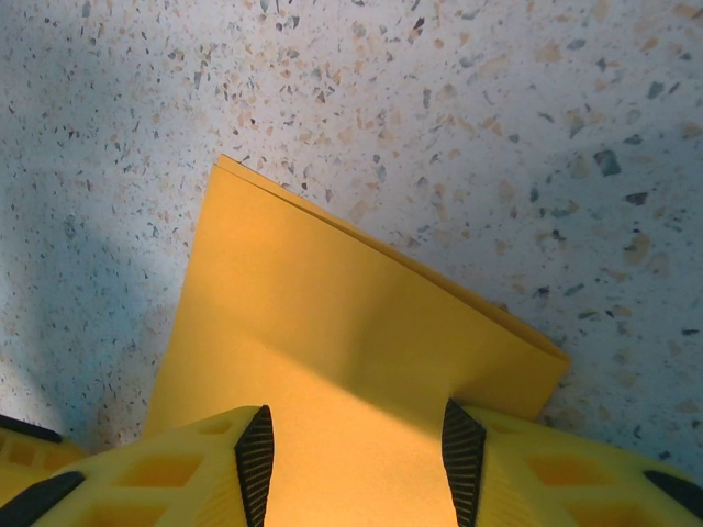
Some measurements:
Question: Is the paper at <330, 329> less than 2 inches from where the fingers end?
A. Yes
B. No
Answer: A

